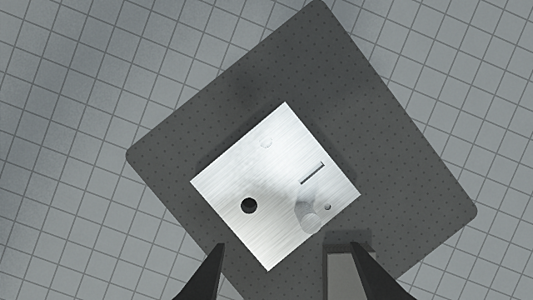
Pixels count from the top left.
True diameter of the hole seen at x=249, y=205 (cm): 1.6
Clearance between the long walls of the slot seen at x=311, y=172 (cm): 0.6
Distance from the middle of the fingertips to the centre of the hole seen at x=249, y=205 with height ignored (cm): 2.6
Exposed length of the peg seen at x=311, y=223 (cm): 3.9
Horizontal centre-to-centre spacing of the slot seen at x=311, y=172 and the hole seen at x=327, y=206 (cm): 3.7
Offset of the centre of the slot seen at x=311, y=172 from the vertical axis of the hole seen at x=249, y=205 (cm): 6.8
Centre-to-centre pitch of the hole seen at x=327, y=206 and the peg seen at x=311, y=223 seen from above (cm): 2.4
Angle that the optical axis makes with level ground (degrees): 86
